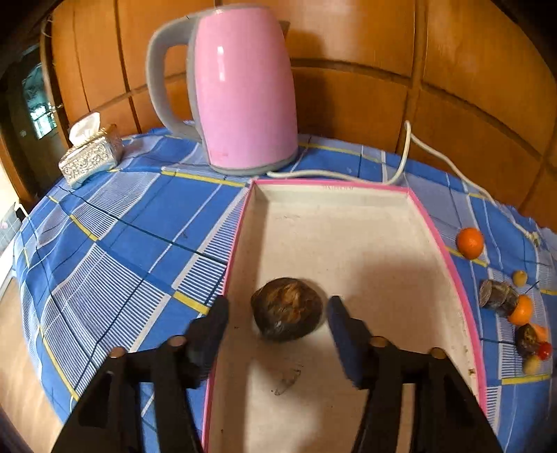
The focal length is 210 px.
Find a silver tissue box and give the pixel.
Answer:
(91, 156)

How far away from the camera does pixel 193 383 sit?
0.060m

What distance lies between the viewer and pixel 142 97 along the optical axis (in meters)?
0.443

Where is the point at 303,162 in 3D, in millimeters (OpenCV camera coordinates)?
(40, -120, 303)

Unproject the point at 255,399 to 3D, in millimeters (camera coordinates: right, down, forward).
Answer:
(-14, 102, 112)

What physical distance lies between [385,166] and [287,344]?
30.5cm

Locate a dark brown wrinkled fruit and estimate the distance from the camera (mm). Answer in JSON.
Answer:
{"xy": [285, 308], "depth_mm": 128}

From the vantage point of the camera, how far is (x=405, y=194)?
21.0 cm

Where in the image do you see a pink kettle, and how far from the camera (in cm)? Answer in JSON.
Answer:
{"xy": [240, 91], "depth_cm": 19.8}

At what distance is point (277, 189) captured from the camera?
227mm

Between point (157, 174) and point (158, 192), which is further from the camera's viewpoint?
point (157, 174)

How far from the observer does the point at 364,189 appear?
0.217 metres

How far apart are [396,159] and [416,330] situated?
30.3cm

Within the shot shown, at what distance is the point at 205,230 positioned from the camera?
0.219 metres

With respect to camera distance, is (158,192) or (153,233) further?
(158,192)

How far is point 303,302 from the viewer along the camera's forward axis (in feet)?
0.432

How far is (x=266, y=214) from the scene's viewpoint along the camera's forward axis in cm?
22.5

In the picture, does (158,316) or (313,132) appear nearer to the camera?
(158,316)

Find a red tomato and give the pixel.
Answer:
[544,350]

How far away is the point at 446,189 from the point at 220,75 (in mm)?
377

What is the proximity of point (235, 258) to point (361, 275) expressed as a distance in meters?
0.106
